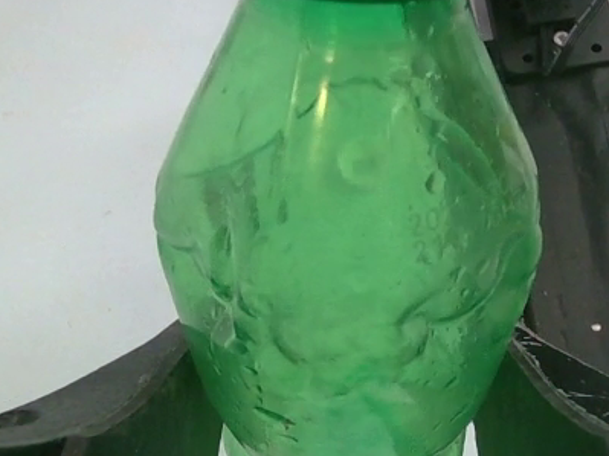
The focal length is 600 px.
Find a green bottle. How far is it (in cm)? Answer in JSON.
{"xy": [345, 261], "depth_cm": 8.0}
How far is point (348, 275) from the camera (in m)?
0.08
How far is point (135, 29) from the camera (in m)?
0.42
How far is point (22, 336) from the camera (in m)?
0.35
